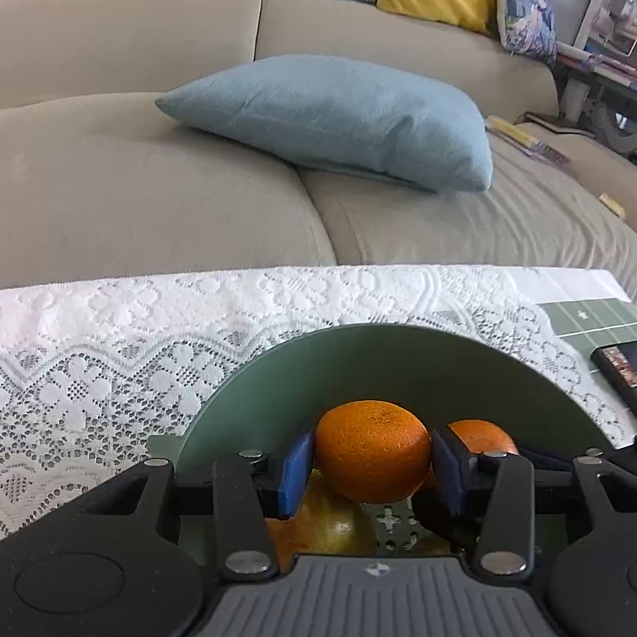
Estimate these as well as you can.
the orange seen at (372, 445) width	38 millimeters.
closer one (the green bowl seen at (387, 346), the orange seen at (372, 445))	The orange.
